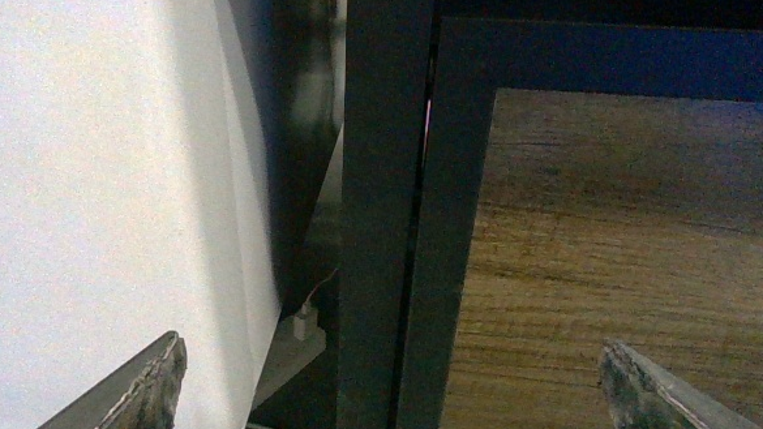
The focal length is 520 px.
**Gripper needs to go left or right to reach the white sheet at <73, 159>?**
left

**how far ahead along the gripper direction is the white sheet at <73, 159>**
122mm

